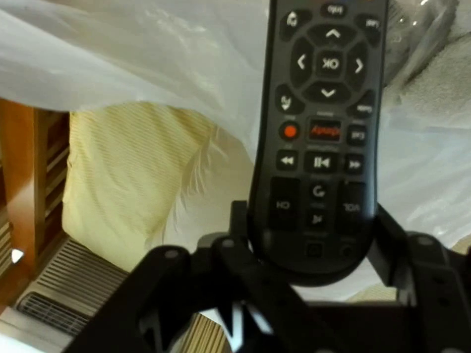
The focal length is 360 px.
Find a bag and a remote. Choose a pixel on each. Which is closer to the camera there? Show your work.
Bag: at (460, 169), depth ≈ 29.7 cm
Remote: at (322, 144), depth ≈ 13.6 cm
Comparison: 13.6 < 29.7
Closer: remote
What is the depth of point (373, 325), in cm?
8.8
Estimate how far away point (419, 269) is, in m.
0.101
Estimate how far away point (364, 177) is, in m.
0.137
